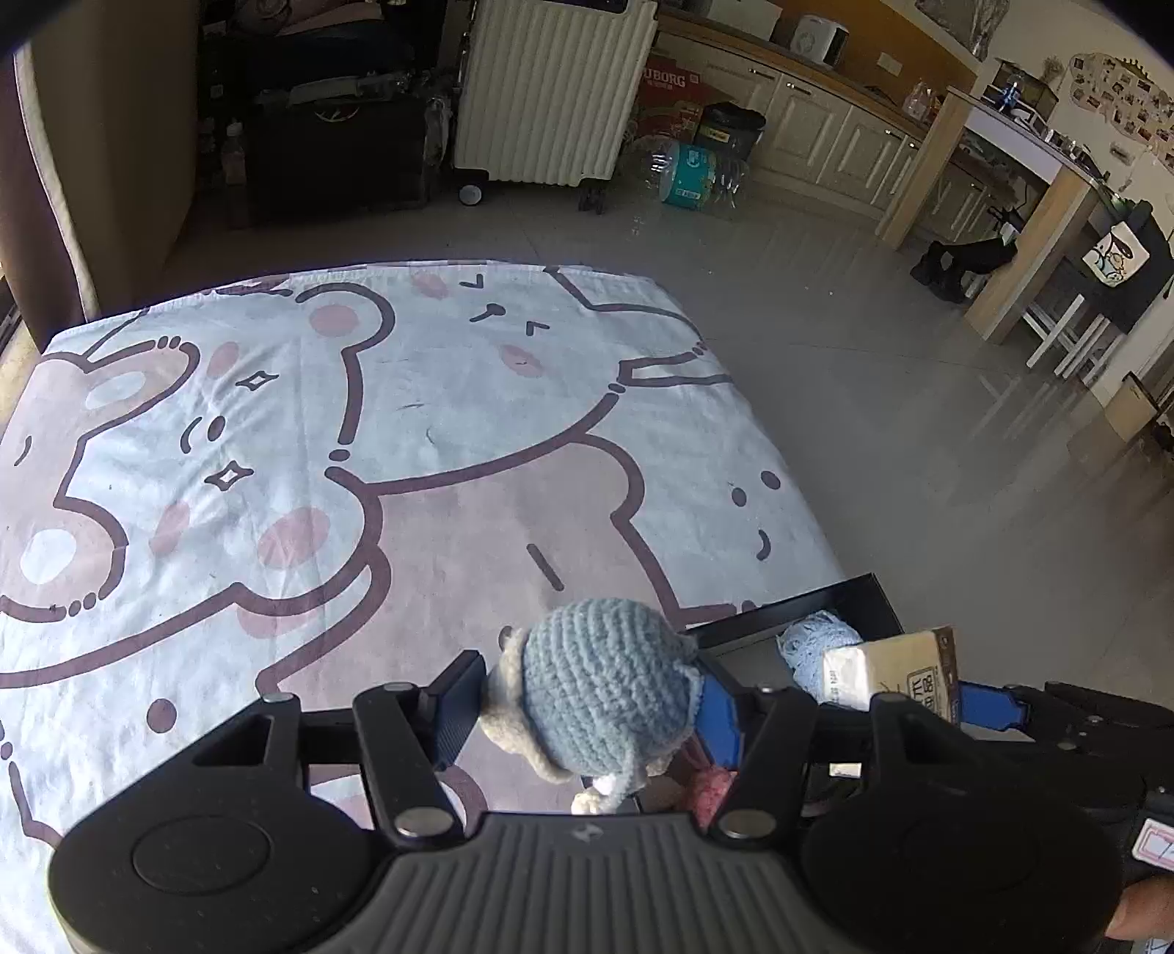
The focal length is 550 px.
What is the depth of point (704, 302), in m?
0.930
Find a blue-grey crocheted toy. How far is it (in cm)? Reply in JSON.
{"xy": [606, 687], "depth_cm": 12.2}
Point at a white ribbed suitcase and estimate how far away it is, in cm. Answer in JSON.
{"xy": [551, 89], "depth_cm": 80.4}
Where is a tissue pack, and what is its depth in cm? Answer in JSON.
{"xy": [892, 665], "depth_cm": 18.5}
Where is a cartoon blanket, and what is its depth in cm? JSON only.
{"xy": [309, 456], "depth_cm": 34.2}
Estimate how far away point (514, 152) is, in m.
0.912
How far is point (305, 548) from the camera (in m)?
0.304
